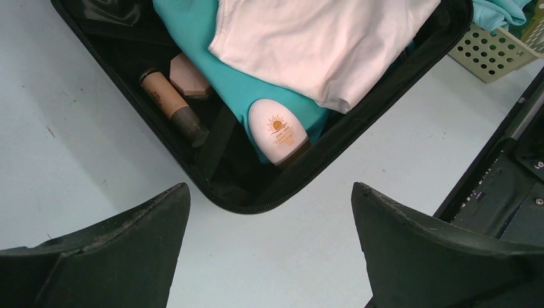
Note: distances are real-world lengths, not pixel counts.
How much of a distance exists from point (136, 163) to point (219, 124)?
0.422ft

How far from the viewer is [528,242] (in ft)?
1.21

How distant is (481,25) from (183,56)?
39.5cm

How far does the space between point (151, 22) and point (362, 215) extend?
40.1 cm

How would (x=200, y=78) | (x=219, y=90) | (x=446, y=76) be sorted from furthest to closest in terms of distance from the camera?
(x=446, y=76) → (x=200, y=78) → (x=219, y=90)

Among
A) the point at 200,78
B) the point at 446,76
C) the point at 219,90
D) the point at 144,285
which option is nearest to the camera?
the point at 144,285

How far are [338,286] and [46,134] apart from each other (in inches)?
16.35

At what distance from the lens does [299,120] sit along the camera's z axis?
35.1 centimetres

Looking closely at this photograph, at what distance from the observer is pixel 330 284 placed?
33.4 cm

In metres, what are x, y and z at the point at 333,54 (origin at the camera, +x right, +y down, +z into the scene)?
(0.080, -0.132, 0.362)

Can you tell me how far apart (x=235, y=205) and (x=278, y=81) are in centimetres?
16.6

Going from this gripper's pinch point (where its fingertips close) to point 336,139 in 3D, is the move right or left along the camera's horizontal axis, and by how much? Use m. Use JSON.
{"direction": "right", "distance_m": 0.070}

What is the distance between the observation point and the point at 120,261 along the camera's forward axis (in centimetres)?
8.2

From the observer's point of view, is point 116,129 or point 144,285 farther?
point 116,129

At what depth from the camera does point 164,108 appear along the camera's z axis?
34.7 cm

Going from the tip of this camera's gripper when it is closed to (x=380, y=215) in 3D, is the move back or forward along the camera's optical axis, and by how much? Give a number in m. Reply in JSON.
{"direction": "back", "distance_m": 0.041}

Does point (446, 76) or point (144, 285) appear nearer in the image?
point (144, 285)

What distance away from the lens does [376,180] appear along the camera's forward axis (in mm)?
378

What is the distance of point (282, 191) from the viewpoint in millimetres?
275

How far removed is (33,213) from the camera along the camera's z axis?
1.056 ft

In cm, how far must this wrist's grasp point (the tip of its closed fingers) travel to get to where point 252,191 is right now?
16.8

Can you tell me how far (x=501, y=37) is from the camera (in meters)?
0.38

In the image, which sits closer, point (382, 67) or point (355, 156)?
point (382, 67)

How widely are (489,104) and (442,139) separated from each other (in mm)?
111

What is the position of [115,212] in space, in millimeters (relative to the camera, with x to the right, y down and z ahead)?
(-192, 69, 332)

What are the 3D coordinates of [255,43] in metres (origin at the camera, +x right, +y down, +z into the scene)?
(-0.023, -0.138, 0.341)

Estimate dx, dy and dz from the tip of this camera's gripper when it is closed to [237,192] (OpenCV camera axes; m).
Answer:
(-0.037, 0.022, 0.148)
